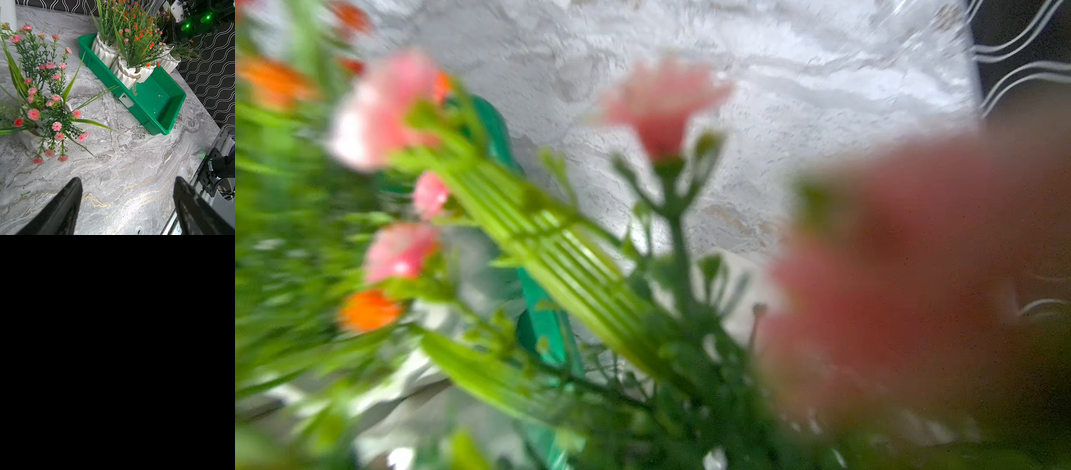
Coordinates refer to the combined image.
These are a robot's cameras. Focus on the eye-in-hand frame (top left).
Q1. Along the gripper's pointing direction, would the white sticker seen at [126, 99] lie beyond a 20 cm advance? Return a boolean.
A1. true

